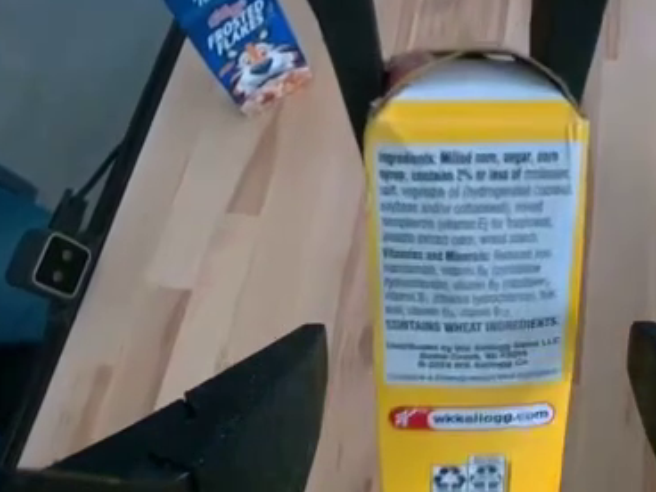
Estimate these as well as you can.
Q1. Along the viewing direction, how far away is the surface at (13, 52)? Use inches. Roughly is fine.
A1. Approximately 70 in

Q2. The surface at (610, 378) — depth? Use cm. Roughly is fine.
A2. Approximately 37 cm

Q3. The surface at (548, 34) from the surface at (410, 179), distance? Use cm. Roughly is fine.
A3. Approximately 5 cm

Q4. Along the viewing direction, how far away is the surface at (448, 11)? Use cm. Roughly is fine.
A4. Approximately 53 cm

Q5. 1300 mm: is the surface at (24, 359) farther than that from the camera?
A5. No

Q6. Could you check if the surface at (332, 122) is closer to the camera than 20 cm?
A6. No

